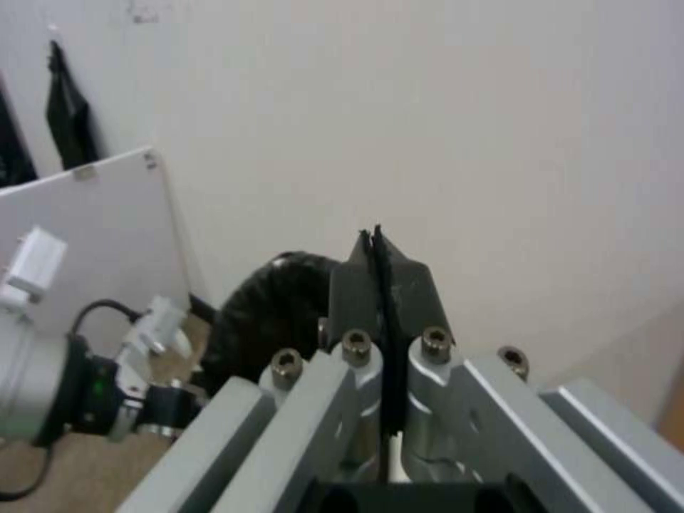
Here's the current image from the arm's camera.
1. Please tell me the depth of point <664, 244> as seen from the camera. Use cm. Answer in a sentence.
It's about 38.6 cm away.
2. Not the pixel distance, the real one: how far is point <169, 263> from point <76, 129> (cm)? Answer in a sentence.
They're about 48.8 cm apart.
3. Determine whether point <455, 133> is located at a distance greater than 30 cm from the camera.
Yes.
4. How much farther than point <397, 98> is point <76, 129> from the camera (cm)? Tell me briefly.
Looks like 60.4 cm.
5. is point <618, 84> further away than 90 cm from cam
No.
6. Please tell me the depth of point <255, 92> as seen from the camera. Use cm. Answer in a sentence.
That's 68.2 cm.
